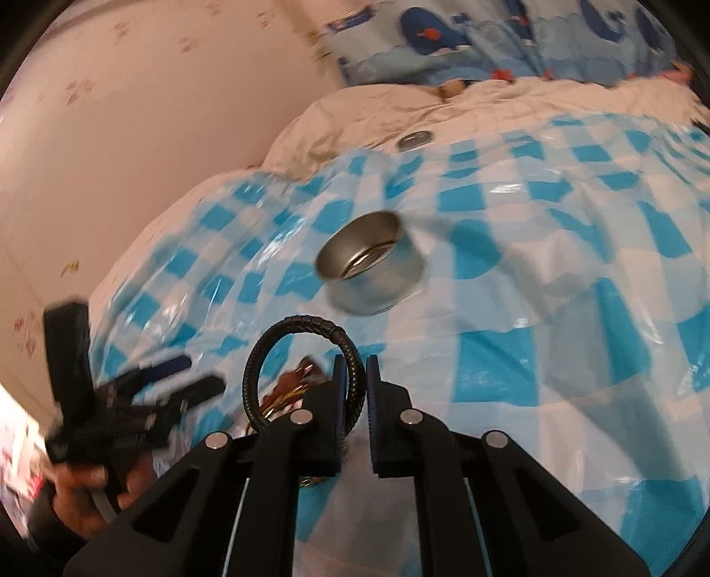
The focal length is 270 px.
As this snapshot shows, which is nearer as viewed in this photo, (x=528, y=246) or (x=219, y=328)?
(x=528, y=246)

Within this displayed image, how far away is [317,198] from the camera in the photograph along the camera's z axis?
1.416 ft

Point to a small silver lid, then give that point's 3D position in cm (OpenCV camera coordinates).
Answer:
[415,140], at (15.0, -40.2, 60.3)

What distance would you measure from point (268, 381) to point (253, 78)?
124.6 centimetres

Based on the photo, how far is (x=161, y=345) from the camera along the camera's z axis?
34.2cm

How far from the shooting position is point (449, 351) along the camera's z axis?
175mm

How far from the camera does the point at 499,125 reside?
47.1 cm

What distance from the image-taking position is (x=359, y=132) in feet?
2.515

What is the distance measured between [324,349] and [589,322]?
20.2 centimetres

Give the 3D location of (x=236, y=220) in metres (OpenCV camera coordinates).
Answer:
(-0.230, -0.147, 0.473)

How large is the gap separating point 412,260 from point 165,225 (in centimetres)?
50.6

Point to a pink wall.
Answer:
(132,111)

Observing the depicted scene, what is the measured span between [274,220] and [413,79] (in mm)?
816

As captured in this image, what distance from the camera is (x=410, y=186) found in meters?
0.383

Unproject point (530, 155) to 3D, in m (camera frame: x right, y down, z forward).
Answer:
(0.234, -0.191, 0.277)

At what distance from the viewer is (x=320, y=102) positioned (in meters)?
0.818

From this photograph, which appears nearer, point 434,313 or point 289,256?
point 434,313

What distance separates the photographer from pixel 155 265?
39.0 cm

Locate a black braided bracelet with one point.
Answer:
[284,339]

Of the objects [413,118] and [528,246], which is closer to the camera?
[528,246]
